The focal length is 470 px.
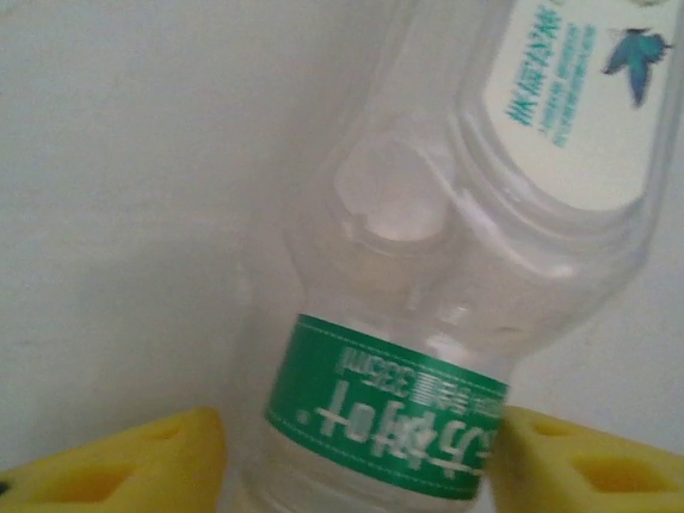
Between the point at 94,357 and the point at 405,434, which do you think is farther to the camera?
the point at 94,357

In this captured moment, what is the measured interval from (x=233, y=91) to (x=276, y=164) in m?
0.019

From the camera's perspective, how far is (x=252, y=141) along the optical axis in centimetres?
11.0

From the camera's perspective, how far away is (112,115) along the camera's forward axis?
100 millimetres

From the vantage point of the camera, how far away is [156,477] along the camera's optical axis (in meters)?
0.067

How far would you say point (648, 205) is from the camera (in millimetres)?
152

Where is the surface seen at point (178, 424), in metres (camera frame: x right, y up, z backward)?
(-0.029, -0.030, -0.083)

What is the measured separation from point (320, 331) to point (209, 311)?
0.046 metres

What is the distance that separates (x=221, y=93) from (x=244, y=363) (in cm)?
6.2

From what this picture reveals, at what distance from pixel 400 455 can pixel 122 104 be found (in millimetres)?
90

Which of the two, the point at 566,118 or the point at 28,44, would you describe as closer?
the point at 566,118

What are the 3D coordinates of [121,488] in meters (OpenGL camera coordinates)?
(-0.030, -0.032, -0.063)

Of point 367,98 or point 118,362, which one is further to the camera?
point 367,98

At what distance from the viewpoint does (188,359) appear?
4.01 inches

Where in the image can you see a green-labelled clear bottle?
(441,259)

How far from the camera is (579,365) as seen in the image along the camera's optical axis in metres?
0.138

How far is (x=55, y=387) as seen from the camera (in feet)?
0.305

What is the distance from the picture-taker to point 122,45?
0.333ft
